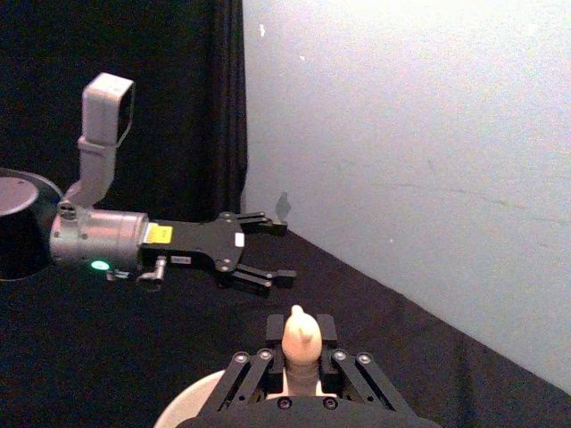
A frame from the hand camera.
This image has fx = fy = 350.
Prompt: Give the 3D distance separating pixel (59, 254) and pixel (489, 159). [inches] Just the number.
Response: 18.3

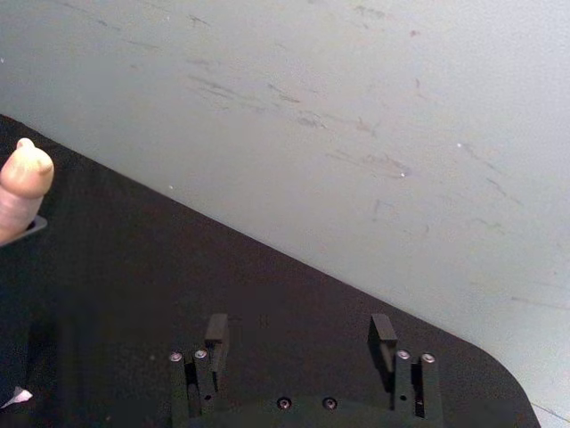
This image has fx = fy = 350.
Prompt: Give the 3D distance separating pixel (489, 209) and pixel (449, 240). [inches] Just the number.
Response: 2.1

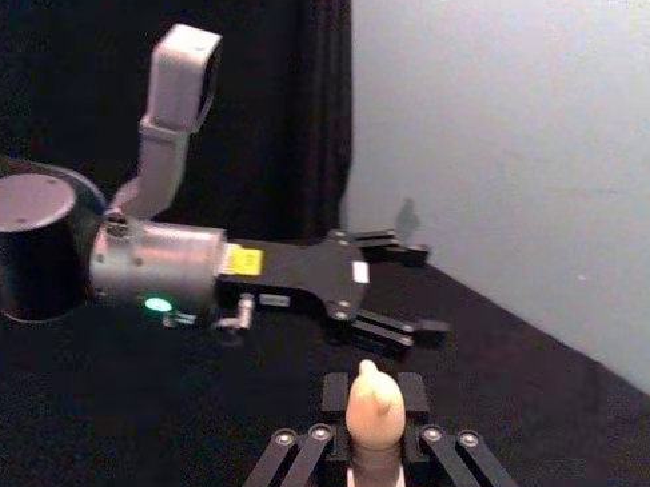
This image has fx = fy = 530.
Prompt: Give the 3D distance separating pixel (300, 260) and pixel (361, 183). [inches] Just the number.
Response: 24.2

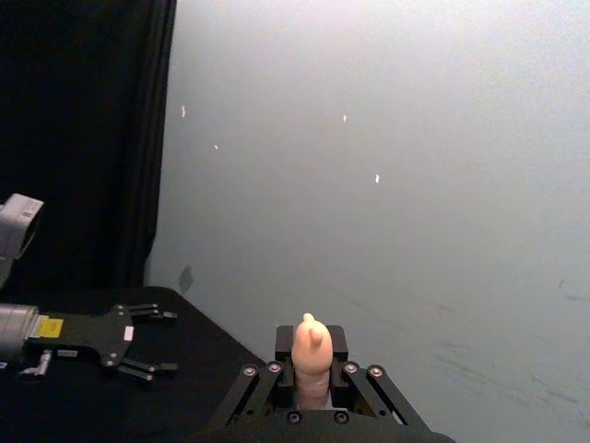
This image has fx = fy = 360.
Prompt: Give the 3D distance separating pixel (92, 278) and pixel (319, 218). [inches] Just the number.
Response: 28.0

